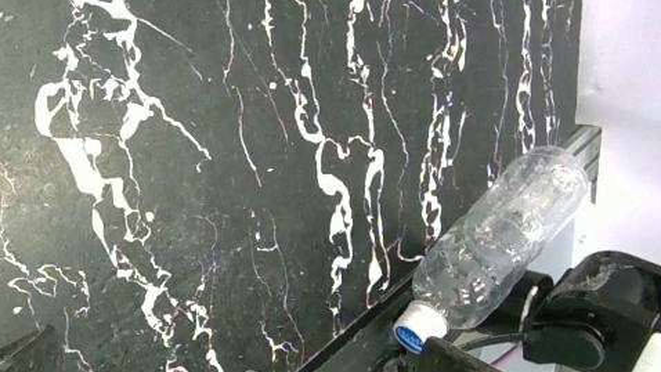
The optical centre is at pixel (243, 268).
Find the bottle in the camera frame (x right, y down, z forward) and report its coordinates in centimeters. (16.2, 0.0, 42.3)
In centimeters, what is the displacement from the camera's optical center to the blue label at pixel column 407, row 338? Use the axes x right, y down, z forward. (11.6, 4.9, 42.4)
